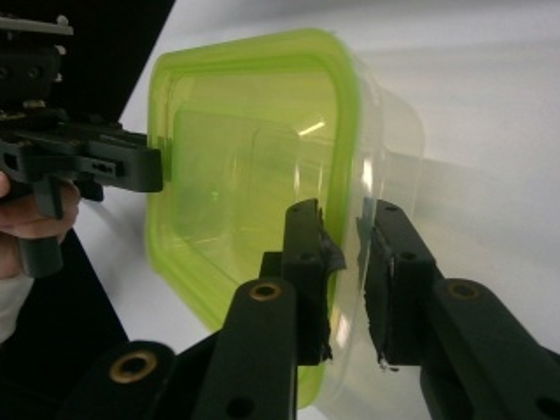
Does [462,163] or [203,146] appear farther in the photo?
[203,146]

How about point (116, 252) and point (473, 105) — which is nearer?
point (473, 105)

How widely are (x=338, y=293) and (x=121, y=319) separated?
27.2 centimetres

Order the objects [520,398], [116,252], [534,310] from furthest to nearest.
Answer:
[116,252] → [534,310] → [520,398]

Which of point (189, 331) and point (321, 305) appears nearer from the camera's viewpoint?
point (321, 305)

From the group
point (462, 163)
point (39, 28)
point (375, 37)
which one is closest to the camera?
point (462, 163)

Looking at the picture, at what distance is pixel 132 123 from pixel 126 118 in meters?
0.027

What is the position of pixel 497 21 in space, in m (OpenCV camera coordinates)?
(0.090, -0.078, 0.149)

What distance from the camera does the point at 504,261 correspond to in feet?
0.399

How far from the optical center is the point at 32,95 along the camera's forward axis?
24.3cm

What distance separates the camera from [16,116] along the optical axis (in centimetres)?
22.8

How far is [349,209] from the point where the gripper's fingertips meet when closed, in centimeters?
2.5

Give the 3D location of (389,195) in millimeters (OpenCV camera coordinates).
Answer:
(47, -6, 161)

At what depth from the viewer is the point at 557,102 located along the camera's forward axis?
4.87 inches

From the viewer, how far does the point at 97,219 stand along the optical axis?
0.424 metres

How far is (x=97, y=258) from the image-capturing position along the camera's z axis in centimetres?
39.0

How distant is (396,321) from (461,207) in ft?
0.270

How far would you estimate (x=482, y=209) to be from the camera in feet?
0.433

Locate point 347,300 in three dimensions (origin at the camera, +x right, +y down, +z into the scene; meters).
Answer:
(0.016, 0.022, 0.091)

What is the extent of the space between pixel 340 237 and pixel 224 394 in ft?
0.160

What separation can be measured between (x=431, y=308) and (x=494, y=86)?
115 millimetres

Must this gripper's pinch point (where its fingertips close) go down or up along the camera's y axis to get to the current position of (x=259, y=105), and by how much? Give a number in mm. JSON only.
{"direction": "up", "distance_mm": 51}

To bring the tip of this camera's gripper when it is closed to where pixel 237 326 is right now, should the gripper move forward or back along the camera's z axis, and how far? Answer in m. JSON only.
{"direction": "back", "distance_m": 0.051}

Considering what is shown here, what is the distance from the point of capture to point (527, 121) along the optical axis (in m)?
0.129

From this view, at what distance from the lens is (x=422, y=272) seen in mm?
71

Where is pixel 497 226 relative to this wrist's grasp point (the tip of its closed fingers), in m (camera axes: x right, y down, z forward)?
(0.058, -0.001, 0.015)
